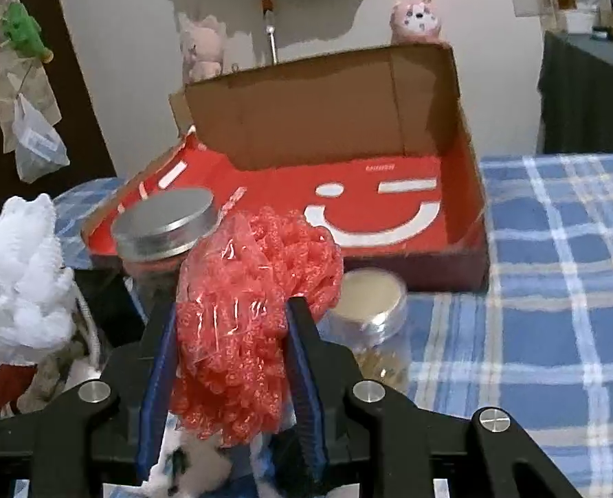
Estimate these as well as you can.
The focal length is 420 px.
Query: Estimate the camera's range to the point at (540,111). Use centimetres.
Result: Roughly 122.1 cm
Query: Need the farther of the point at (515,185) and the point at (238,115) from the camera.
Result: The point at (238,115)
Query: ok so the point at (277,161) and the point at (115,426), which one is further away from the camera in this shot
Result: The point at (277,161)
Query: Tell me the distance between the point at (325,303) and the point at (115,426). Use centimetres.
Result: Roughly 7.6 cm
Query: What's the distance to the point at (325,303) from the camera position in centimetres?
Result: Roughly 13.1 cm
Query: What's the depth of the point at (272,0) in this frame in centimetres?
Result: Roughly 124.7 cm
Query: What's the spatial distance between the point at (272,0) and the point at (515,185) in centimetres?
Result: Roughly 118.1 cm
